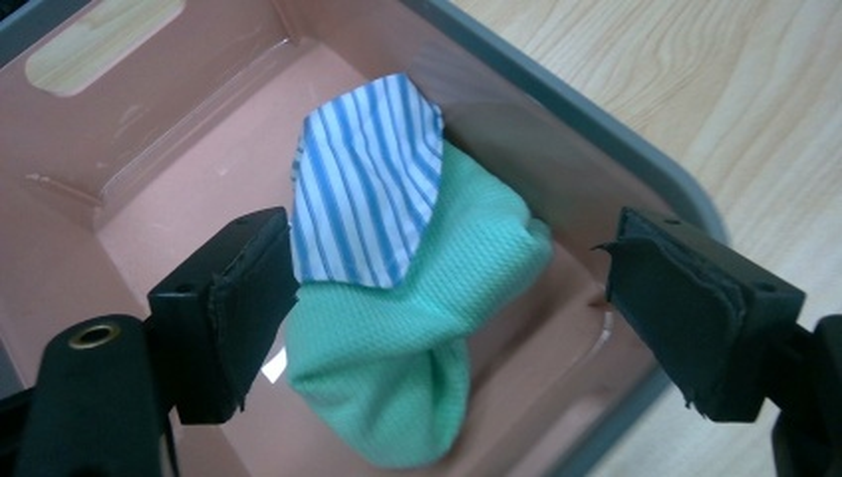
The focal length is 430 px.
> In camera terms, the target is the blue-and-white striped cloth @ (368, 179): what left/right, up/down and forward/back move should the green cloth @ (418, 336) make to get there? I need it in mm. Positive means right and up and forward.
[-19, 57, 15]
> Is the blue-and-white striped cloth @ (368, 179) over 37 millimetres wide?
yes
